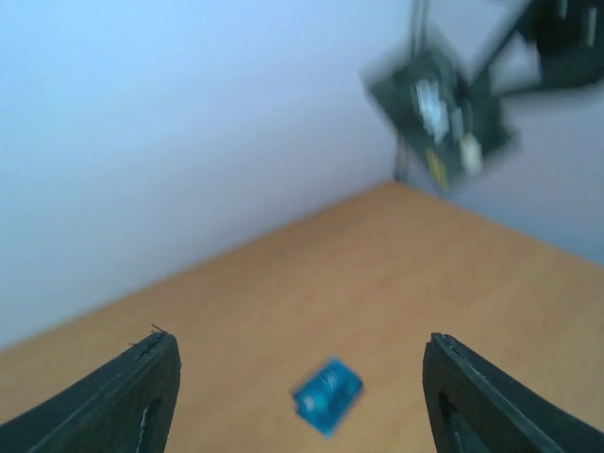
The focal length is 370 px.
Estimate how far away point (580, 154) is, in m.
0.665
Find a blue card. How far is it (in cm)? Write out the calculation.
Position in the image: (327, 395)
Edges: (307, 421), (348, 368)
Apparent size = sqrt((348 - 307)^2 + (421 - 368)^2) = 67 px
Actual size ≈ 8.9 cm
Depth = focal length * actual size / apparent size = 370 * 8.9 / 67 = 49.1 cm
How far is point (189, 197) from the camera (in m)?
0.657
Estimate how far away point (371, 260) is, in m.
0.699
